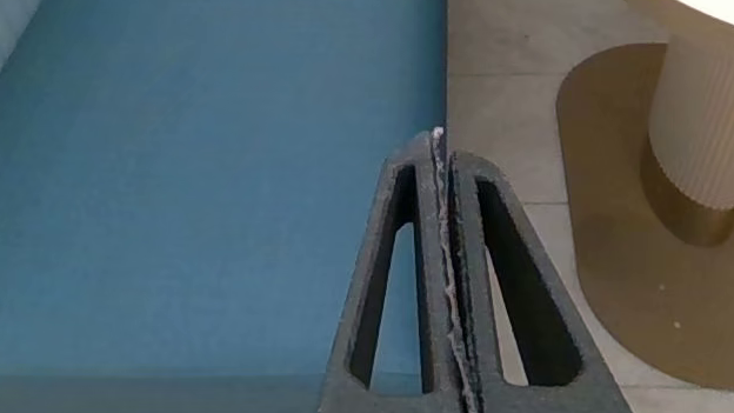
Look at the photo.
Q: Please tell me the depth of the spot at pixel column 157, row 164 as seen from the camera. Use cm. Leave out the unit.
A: 68.1
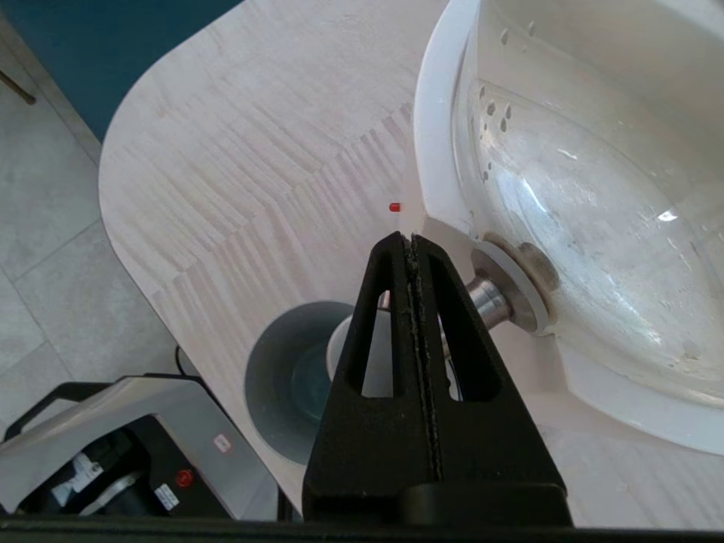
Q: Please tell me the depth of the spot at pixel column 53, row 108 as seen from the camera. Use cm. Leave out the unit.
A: 144.7
